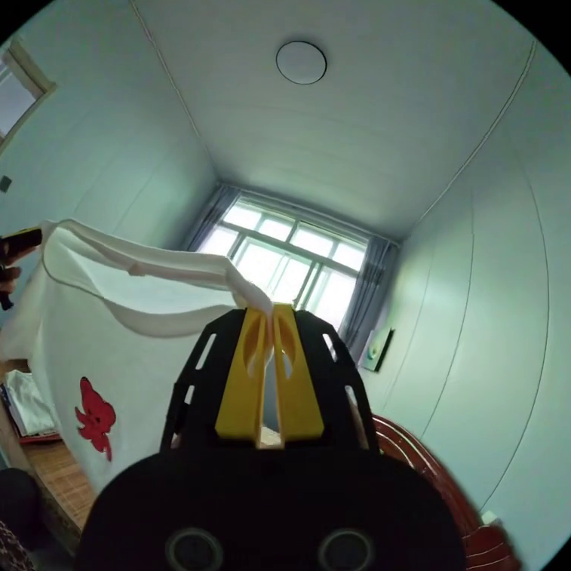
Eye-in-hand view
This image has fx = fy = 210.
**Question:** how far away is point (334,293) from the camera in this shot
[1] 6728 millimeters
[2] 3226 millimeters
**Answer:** [2]

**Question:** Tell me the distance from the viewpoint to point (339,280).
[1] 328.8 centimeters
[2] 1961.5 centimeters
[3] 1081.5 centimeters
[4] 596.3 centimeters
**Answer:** [1]

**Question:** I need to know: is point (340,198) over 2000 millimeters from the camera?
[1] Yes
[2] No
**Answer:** [1]

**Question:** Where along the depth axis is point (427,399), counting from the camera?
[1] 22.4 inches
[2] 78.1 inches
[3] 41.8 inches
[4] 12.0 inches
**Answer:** [3]

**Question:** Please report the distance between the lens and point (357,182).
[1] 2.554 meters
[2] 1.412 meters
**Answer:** [1]

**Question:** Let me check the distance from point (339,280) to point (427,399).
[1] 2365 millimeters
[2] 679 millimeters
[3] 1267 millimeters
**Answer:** [1]

